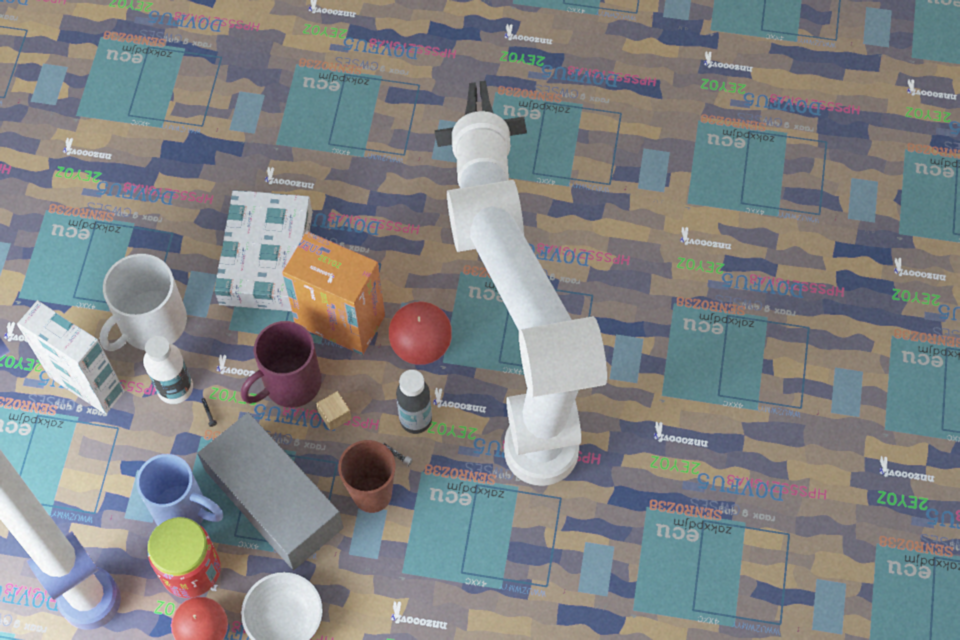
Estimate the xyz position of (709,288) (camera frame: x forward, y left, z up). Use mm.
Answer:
(2280, -312, 43)

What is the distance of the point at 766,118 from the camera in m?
2.394

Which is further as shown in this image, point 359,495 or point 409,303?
point 409,303

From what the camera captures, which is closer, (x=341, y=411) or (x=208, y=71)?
(x=341, y=411)

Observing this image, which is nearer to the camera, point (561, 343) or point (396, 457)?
point (561, 343)

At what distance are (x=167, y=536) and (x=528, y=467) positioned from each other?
0.459 m

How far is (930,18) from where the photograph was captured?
8.084 feet

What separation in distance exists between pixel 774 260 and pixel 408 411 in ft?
1.836

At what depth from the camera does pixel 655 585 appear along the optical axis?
2.106 meters

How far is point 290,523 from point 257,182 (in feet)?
1.748

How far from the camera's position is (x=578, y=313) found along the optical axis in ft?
7.434

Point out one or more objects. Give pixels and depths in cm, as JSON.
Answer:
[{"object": "mug", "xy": [142, 295], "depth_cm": 227.7}]

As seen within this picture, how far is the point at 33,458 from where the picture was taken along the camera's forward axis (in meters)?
2.183

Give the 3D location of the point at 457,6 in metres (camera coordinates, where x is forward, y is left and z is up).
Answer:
(2.479, 0.033, 0.463)

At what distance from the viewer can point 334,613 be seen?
6.869ft

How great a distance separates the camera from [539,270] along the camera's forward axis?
1857mm

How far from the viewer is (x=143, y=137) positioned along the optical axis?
2.387 m

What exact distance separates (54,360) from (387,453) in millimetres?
442
